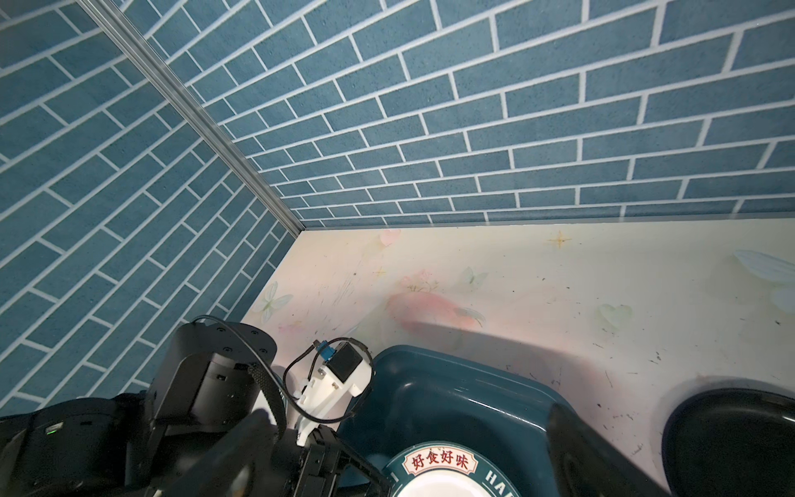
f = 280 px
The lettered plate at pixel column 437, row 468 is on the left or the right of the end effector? right
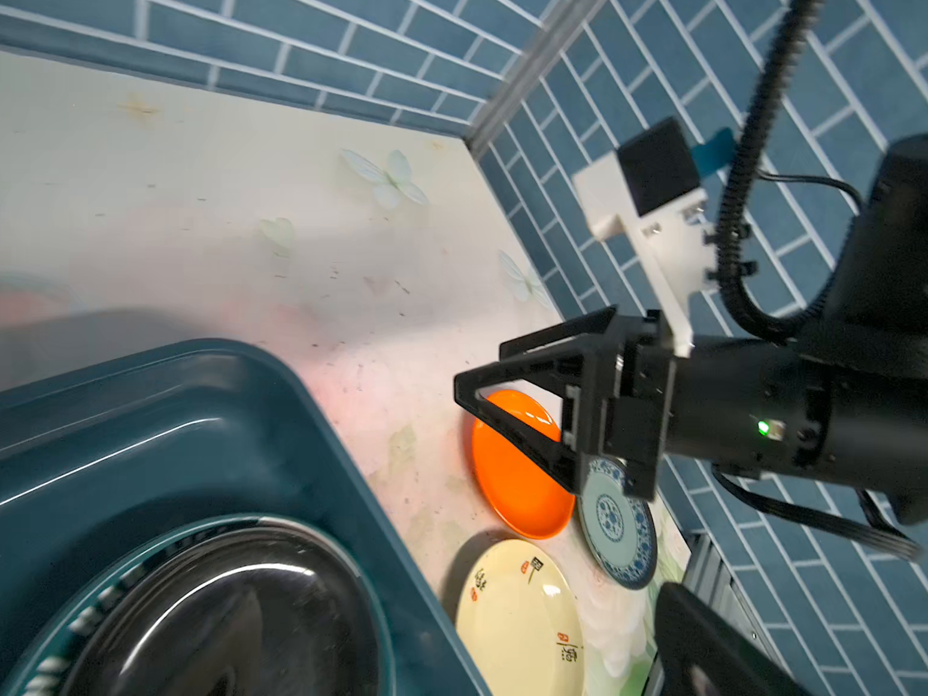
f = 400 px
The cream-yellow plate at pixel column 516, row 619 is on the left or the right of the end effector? right
